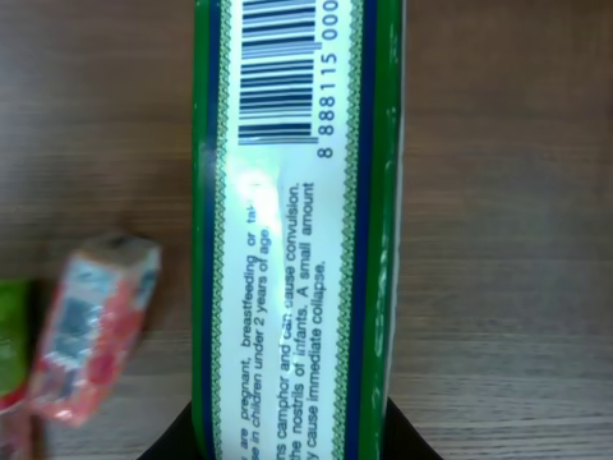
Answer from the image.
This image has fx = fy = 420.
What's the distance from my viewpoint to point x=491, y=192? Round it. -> 22 centimeters.
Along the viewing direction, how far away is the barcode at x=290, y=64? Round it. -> 5 centimeters.
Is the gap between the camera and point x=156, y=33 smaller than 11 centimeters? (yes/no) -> No.
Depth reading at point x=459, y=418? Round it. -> 24 centimeters.
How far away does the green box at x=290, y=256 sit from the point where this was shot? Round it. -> 5 centimeters.
